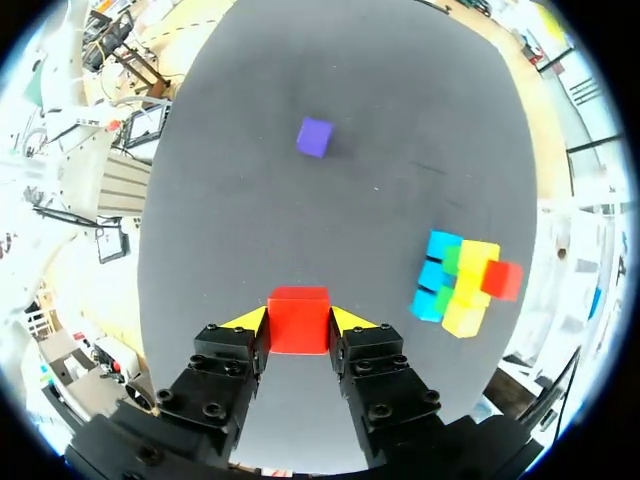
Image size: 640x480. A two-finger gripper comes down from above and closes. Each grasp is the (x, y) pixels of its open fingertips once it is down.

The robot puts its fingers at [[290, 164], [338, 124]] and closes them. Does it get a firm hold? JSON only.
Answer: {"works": true}

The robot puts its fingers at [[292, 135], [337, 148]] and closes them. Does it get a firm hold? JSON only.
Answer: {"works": true}

